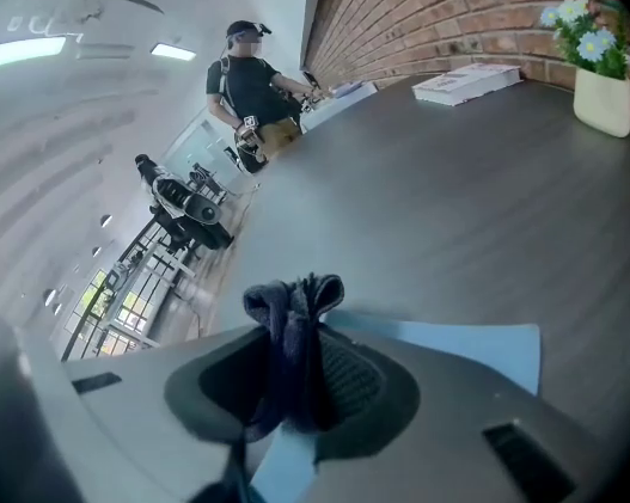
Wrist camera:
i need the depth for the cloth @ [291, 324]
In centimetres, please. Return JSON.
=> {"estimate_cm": 10.0}
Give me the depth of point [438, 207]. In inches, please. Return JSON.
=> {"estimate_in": 6.8}
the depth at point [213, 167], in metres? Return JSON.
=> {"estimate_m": 4.017}
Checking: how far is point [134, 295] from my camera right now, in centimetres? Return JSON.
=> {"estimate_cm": 217.2}
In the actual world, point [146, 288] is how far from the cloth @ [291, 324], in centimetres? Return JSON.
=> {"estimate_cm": 365.4}
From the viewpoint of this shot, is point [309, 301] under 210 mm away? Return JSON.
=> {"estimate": true}
